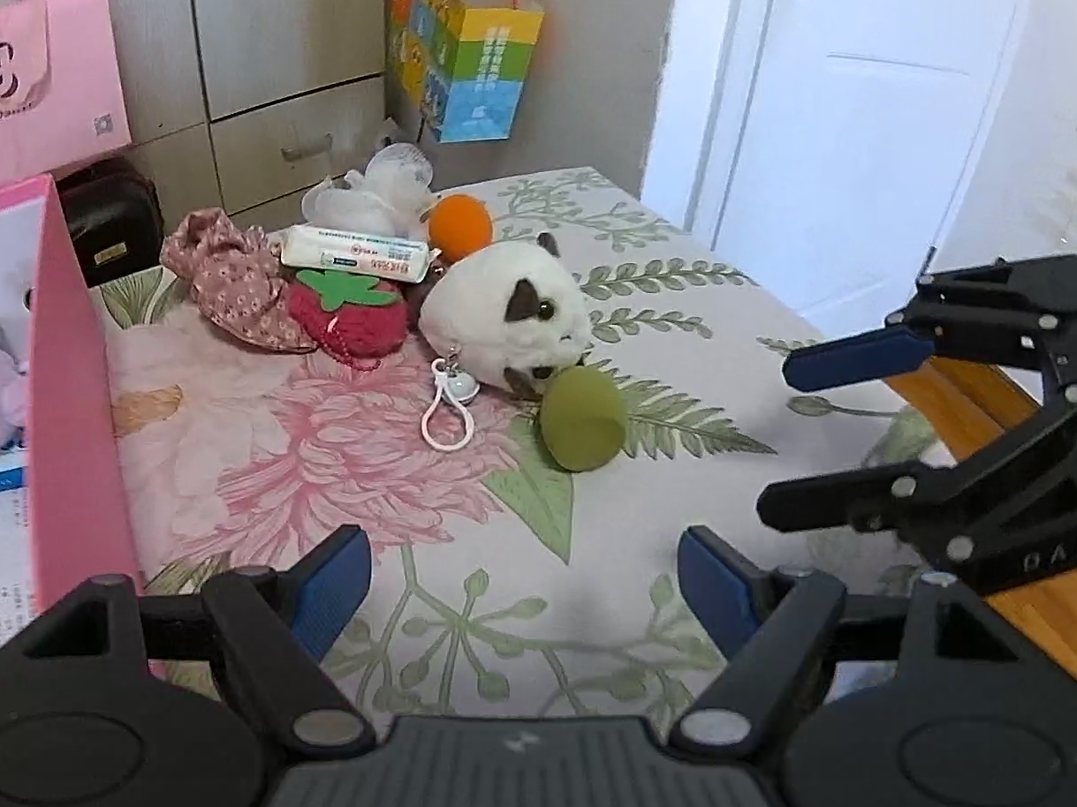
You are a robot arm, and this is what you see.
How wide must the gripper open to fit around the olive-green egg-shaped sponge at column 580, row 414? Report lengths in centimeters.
3.9 centimeters.

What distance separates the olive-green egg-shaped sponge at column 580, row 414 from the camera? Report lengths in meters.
0.289 meters.

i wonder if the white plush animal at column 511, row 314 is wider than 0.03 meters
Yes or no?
Yes.

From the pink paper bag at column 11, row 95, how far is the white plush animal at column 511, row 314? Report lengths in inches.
32.1 inches.

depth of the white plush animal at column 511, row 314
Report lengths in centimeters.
29.4 centimeters.

